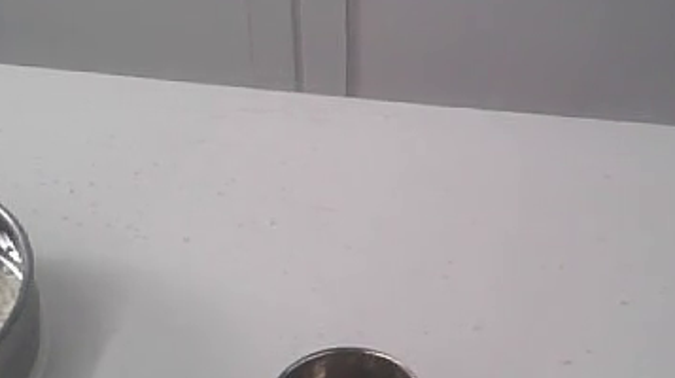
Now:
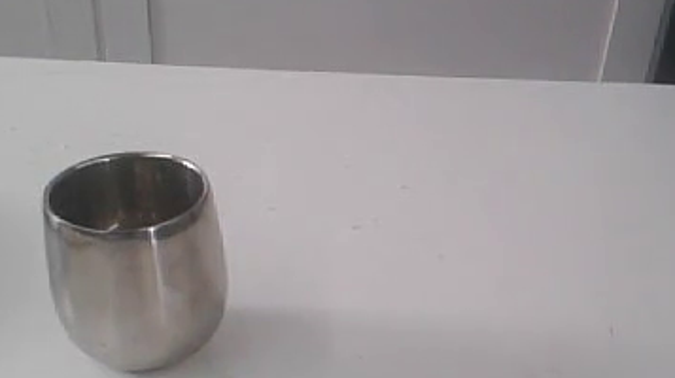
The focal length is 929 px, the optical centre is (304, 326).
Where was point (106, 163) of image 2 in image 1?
[323, 358]
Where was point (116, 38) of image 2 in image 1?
out of view
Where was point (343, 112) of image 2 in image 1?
[561, 179]
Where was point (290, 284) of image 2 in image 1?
out of view
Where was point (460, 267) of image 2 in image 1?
out of view
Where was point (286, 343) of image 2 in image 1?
out of view
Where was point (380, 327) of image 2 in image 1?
out of view
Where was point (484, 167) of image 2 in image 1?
out of view
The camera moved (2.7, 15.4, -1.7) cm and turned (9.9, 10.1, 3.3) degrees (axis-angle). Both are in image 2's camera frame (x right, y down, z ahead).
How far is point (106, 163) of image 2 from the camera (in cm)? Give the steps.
In image 1: (323, 358)
Lens distortion: small
Without the rotation = (323, 358) rotated by (-9.9, -10.1, -3.3) degrees = (163, 527)
Parallax in y = 527 - 163 = 364 px
Pixels from centre = 527 - 326 = 201 px
Depth = (focal length * move down - pixels from centre * move ahead) / parallax = (929 * 15.4 - 201 * (-1.7)) / 364 = (14306.6 - (-341.7)) / 364 = 14648.3 / 364 = 40.2 cm
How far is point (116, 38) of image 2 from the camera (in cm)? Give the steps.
In image 1: out of view, so can't triangulate
Depth by eye ≈ 113.4 cm
